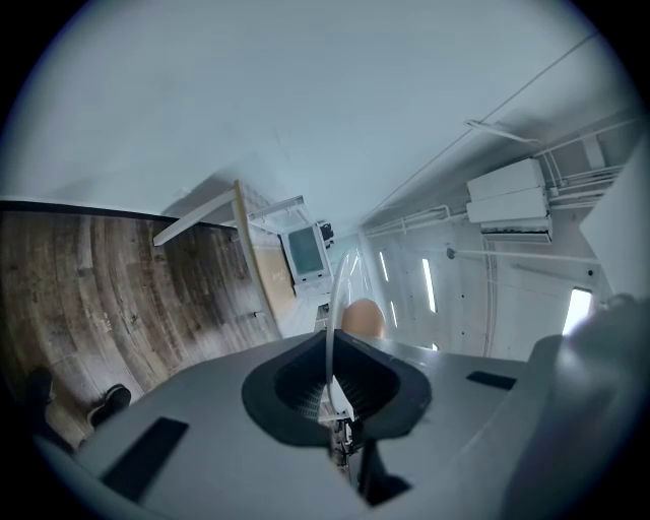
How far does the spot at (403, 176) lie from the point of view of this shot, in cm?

137.6 cm

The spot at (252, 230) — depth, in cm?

60.4 cm

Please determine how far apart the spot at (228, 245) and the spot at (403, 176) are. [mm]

1981 mm

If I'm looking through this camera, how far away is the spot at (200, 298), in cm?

95.2 cm

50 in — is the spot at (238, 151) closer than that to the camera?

yes

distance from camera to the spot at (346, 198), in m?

1.766 m

